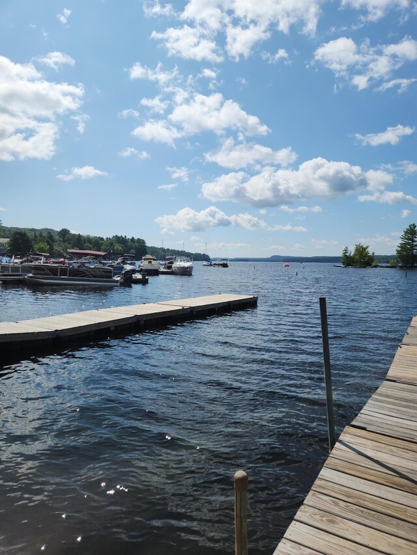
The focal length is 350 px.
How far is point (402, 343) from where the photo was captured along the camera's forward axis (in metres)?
12.9

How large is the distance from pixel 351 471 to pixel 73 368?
946 cm

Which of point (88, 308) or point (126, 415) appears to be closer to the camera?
point (126, 415)

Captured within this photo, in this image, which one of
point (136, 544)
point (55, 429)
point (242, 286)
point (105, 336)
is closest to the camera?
point (136, 544)

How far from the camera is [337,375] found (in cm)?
1152

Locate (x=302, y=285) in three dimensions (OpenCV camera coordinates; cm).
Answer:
(1620, 146, 5947)

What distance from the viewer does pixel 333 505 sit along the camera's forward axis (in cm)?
381

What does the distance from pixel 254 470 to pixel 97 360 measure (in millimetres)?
8121

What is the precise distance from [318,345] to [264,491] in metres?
11.0

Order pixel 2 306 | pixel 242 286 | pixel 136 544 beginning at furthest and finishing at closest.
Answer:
pixel 242 286
pixel 2 306
pixel 136 544

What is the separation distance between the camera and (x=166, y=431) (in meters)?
7.31

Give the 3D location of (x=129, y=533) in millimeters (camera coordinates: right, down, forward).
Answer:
(-1055, 3420, 4605)

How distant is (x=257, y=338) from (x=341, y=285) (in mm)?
49081

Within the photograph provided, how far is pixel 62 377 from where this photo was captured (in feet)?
34.8

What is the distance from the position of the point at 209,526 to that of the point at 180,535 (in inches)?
16.3

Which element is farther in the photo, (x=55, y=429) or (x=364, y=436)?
(x=55, y=429)

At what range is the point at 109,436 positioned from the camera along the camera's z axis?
7023 mm

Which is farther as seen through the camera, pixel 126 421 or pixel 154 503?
pixel 126 421

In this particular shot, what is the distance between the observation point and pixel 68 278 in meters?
45.3

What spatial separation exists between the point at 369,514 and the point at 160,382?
24.5 feet

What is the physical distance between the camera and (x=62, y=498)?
17.1ft

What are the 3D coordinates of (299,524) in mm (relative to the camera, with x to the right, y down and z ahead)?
(927, 2525, 3525)

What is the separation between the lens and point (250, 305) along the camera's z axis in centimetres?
2864
